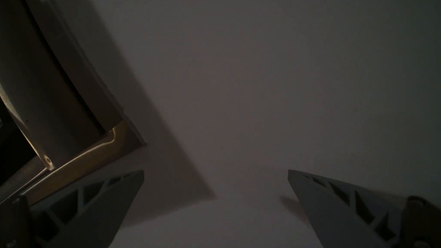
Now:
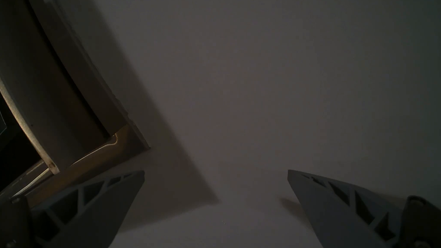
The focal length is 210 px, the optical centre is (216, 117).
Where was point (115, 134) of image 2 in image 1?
[112, 131]
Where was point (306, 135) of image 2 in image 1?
[302, 131]
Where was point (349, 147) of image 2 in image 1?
[346, 142]
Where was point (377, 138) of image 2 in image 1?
[374, 134]
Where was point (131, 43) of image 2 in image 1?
[126, 40]
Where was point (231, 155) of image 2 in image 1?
[227, 152]
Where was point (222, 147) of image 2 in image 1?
[218, 143]
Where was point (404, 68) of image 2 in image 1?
[401, 63]
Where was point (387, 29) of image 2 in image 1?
[383, 23]
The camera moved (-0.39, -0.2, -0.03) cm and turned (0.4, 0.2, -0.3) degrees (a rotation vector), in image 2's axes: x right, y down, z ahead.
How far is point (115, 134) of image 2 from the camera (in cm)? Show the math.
Match in image 1: (112, 131)
Lens distortion: small
With the camera's turn undone = (112, 131) rotated by (-0.4, -0.2, 0.3) degrees = (111, 132)
Shift in x = 111 - 115 = -4 px, too small to triangulate
Depth by eye ~ 16.7 cm
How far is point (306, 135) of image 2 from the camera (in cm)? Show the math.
Match in image 1: (302, 131)
Lens distortion: small
With the camera's turn undone = (302, 131) rotated by (-0.4, -0.2, 0.3) degrees = (301, 133)
Shift in x = 301 - 306 = -5 px, too small to triangulate
Depth by eye ~ 15.9 cm
